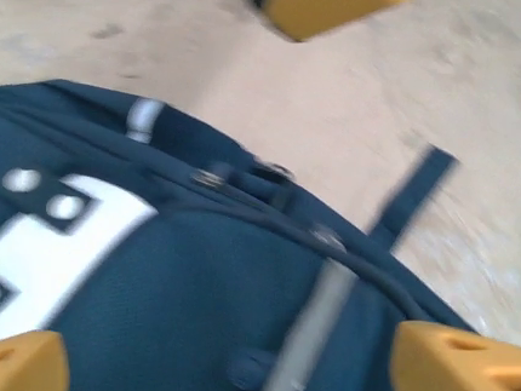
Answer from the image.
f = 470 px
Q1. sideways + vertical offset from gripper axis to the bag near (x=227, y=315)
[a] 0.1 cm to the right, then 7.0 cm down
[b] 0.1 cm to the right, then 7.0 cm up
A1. a

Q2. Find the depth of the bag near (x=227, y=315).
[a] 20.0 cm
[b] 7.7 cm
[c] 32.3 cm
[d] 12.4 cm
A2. a

